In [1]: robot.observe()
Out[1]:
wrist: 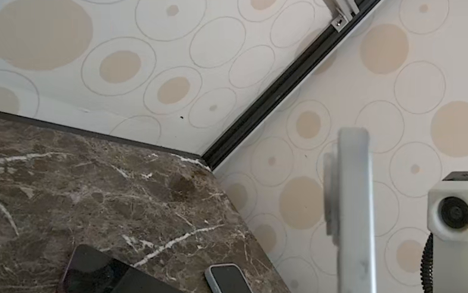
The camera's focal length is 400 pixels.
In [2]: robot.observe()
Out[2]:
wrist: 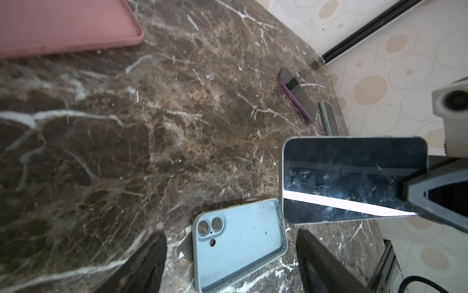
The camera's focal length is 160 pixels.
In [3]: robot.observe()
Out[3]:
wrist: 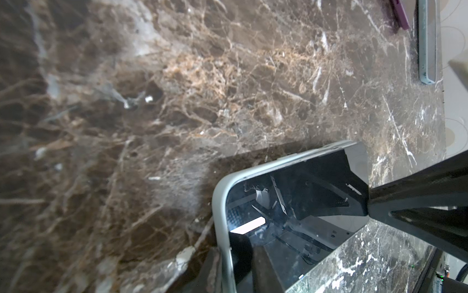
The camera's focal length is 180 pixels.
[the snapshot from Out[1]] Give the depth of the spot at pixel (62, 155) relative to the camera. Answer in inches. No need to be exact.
It's about 24 inches away.

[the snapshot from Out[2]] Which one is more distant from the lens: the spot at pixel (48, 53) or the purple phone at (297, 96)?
The purple phone at (297, 96) lies farther out.

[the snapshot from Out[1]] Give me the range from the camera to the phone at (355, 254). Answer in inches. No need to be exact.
I'd say 3 inches.

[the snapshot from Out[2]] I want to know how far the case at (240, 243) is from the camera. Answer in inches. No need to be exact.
Roughly 8 inches.

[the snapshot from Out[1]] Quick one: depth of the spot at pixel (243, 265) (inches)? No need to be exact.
28 inches or so.

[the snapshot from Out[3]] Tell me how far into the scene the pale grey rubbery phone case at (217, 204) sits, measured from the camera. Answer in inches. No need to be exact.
Maybe 4 inches.

